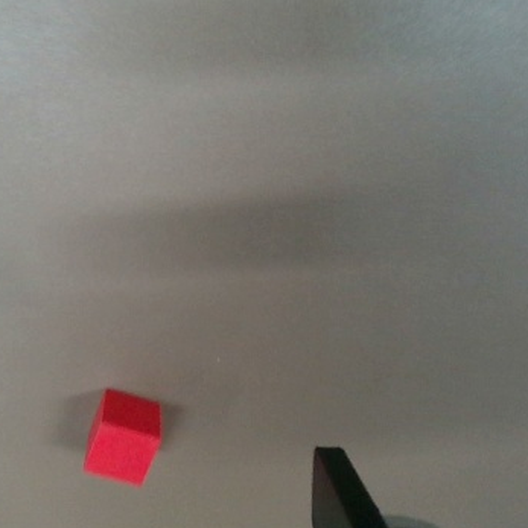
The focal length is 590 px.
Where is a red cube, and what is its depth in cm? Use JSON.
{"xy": [124, 437], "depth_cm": 32.0}
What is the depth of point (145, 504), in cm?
37.4
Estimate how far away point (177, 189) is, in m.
0.299
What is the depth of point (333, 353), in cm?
33.8
